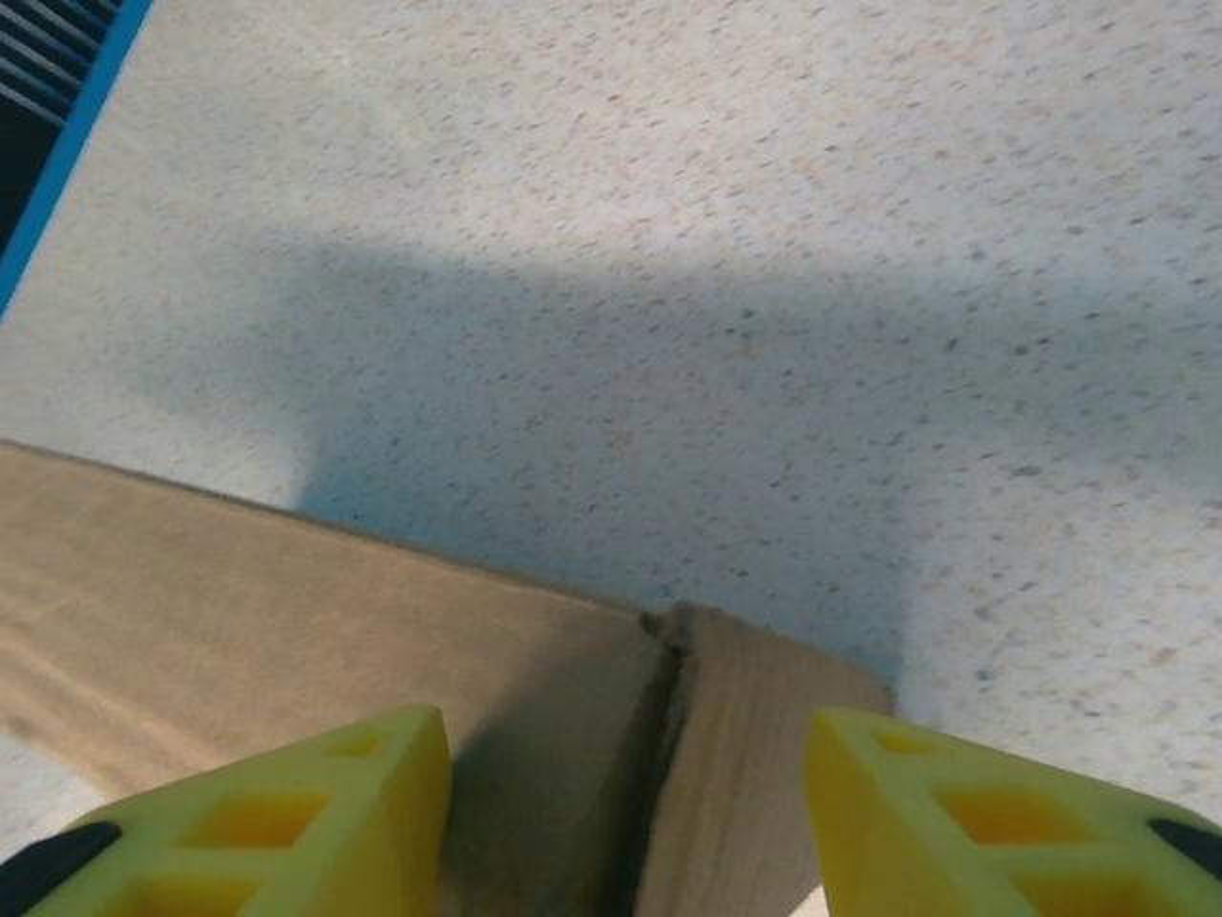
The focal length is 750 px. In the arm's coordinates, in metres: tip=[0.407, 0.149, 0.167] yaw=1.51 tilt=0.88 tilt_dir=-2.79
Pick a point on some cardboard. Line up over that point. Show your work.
Cardboard: pixel (188, 631)
Spot straight below the gripper: (624, 743)
Gap right in the picture: about -0.086 m
Gap up in the picture: about 0.018 m
Picture right, in the arm's axes = (cos(yaw), sin(yaw)) = (cos(1.51), sin(1.51)) = (0.061, 0.998)
Picture up, in the arm's axes = (-sin(yaw), cos(yaw)) = (-0.998, 0.061)
Move = gap right * picture right + gap up * picture up = -0.086 * (0.061, 0.998) + 0.018 * (-0.998, 0.061) = (-0.023, -0.085) m
New position = tip + move = (0.407, 0.149) + (-0.023, -0.085) = (0.384, 0.064) m
Length of the move = sqrt((-0.023)^2 + (-0.085)^2) = 0.088 m
Lined up to begin with (within 0.02 m)? 0.088 >= 0.02, so no
